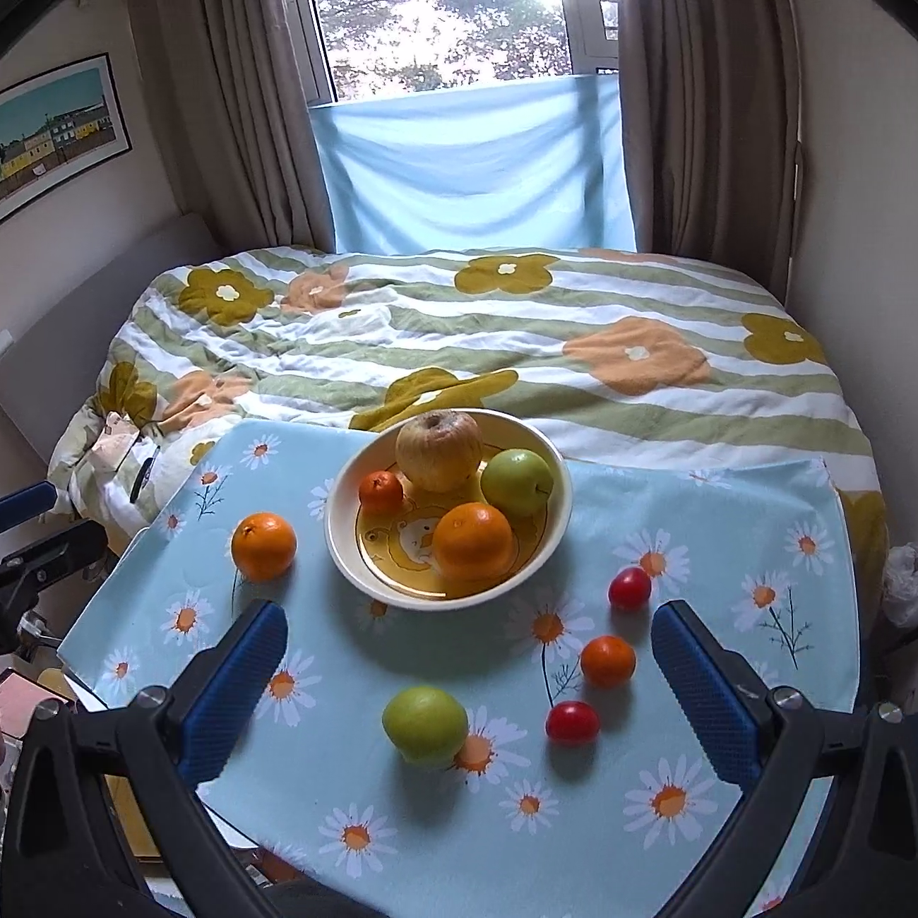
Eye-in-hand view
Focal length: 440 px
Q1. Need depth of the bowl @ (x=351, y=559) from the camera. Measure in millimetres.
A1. 327 millimetres

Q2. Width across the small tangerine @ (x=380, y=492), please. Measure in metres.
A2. 0.039 metres

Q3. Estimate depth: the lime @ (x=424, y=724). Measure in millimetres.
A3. 217 millimetres

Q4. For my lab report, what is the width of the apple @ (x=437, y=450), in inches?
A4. 2.8 inches

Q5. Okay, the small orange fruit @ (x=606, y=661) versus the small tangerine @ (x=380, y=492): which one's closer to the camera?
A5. The small orange fruit

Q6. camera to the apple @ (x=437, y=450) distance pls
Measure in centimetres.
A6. 33.3 centimetres

